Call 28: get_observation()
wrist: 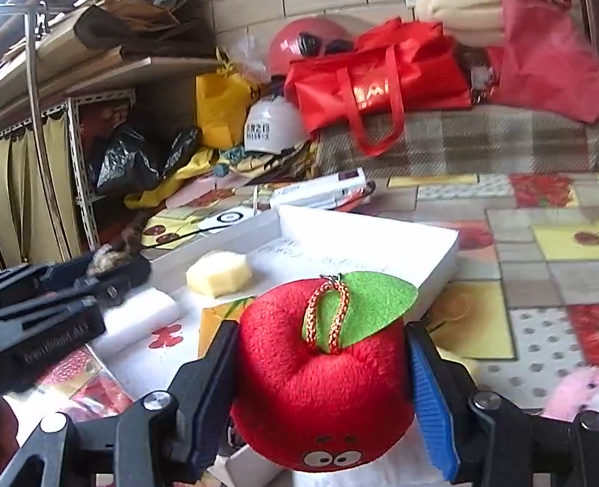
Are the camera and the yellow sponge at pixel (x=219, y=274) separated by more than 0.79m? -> Nope
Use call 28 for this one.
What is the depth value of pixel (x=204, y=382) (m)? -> 0.087
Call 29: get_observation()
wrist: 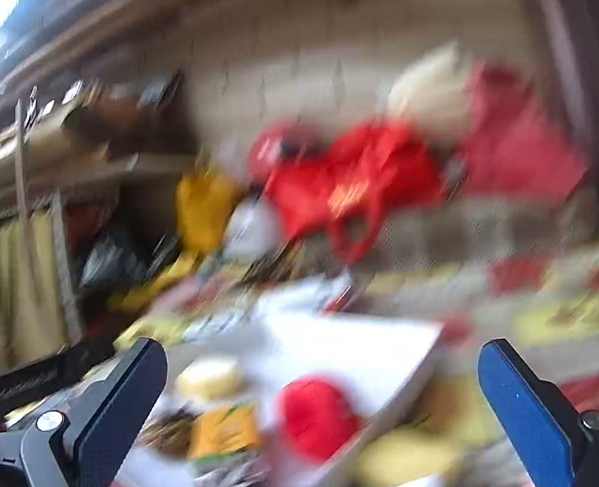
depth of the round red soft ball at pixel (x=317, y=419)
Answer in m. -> 0.221
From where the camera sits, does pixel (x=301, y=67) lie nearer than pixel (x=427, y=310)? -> Nope
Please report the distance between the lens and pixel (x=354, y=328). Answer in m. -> 0.409
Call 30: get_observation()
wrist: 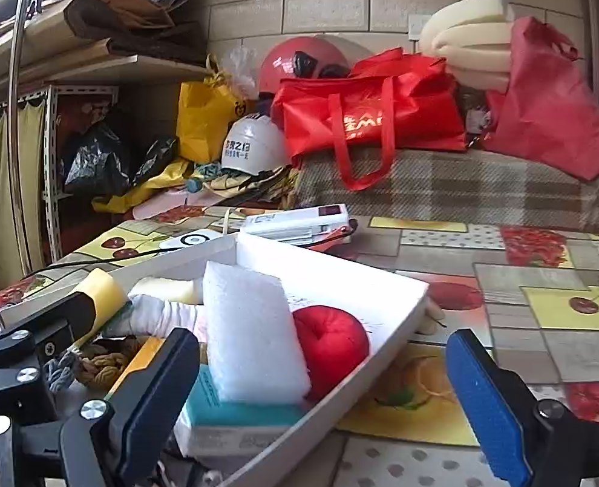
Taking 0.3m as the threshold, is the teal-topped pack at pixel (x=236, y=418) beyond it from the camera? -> Nope
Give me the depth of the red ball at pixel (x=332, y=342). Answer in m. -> 0.223
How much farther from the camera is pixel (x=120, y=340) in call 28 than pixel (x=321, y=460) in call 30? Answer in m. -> 0.104
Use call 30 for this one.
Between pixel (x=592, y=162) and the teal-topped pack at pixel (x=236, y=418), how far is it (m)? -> 0.717
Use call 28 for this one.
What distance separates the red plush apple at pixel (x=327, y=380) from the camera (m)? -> 0.098
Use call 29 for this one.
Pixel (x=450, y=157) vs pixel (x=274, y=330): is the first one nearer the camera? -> Nope
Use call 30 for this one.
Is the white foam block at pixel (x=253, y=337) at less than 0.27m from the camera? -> Yep
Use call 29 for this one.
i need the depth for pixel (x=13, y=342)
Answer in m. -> 1.163
